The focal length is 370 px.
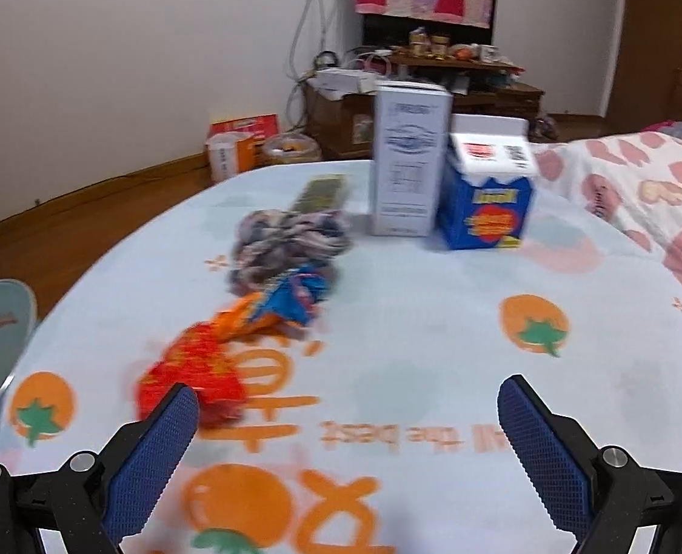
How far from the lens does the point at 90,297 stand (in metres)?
0.260

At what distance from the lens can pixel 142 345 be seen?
0.754ft

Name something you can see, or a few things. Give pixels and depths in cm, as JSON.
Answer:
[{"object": "blue carton", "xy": [491, 190], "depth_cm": 28.0}, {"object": "white carton", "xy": [410, 159], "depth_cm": 28.6}, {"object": "flat dark packet", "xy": [322, 193], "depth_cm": 35.7}, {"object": "grey crumpled wrapper", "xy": [282, 241], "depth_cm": 27.0}, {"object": "red wrapper", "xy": [194, 374], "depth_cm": 18.7}, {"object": "tablecloth", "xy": [440, 341], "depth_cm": 23.9}]

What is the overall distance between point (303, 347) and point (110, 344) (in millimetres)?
139

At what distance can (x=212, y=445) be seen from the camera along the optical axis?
18.2 centimetres

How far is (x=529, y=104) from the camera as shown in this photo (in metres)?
2.025

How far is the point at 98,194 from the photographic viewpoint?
5.629 feet

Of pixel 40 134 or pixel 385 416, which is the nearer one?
pixel 385 416

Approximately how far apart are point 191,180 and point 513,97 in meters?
1.947

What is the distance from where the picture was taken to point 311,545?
142 mm

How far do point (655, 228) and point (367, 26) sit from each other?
171.2 centimetres

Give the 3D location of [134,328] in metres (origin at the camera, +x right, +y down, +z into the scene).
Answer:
(-0.149, 0.037, 0.239)

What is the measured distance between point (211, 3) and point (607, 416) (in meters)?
2.044

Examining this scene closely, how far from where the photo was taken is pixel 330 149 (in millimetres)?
1796

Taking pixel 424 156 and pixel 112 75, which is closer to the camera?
pixel 424 156

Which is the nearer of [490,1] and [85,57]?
[85,57]

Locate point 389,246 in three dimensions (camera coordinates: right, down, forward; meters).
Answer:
(0.041, -0.026, 0.319)

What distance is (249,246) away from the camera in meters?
0.271
